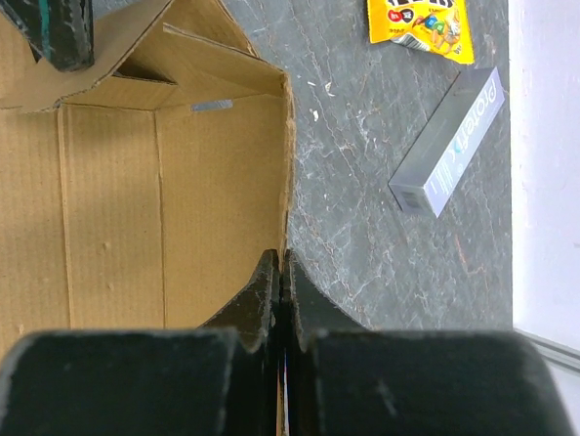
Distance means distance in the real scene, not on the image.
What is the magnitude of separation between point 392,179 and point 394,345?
1.129 ft

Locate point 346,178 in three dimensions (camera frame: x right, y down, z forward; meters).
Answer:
(0.047, -0.033, 0.323)

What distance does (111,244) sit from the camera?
0.208 m

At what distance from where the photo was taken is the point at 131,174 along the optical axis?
20.9 centimetres

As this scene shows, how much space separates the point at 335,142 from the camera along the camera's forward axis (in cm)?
30.8

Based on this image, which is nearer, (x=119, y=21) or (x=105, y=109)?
(x=119, y=21)

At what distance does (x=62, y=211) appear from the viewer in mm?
191

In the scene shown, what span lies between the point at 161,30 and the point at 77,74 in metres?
0.035

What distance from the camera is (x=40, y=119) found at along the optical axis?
17.8 cm

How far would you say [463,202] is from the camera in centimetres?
46.8

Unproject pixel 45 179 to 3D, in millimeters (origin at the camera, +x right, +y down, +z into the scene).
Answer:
(-120, -19, 184)

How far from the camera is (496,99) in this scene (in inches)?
15.63

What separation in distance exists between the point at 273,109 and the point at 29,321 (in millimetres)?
159

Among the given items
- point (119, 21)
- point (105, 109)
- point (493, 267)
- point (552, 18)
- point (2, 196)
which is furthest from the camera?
point (493, 267)

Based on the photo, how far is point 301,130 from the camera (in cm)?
28.3

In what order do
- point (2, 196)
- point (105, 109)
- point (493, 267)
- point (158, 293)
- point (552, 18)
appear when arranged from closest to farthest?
point (2, 196) < point (105, 109) < point (158, 293) < point (552, 18) < point (493, 267)

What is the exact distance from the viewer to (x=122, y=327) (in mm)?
218

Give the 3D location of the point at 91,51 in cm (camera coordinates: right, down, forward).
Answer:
(-6.0, -5.0, 11.2)

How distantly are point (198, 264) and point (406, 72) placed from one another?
266 millimetres

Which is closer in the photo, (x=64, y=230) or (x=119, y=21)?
(x=119, y=21)

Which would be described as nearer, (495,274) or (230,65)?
(230,65)

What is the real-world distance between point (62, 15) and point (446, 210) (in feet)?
1.391

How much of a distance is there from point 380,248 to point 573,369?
1.629ft
